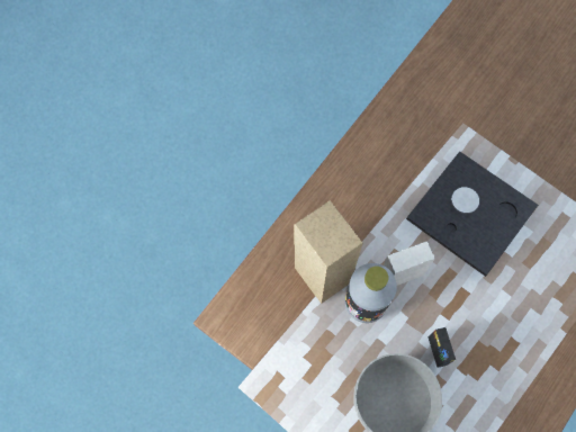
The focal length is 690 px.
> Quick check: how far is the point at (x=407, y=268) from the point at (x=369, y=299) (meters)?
0.077
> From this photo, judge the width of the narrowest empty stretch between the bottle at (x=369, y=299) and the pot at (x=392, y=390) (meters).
0.056
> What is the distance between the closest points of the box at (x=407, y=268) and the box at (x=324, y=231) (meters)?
0.046
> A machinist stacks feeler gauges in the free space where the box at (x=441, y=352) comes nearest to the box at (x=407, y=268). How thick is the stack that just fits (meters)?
0.086
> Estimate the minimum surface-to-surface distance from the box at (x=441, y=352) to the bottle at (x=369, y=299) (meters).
0.070
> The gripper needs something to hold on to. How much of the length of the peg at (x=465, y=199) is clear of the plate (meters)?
0.008
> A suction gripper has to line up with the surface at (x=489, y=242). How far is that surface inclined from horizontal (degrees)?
0
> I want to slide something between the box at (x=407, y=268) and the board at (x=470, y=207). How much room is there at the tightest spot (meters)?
0.043
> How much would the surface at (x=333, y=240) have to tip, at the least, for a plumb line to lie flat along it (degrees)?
90
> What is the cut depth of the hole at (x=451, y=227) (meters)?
0.006
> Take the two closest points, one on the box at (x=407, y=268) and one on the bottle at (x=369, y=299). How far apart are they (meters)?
0.005
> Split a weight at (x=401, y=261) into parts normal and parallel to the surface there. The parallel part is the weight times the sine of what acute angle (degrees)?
0
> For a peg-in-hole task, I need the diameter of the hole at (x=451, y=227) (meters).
0.016
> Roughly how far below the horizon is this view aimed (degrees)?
70
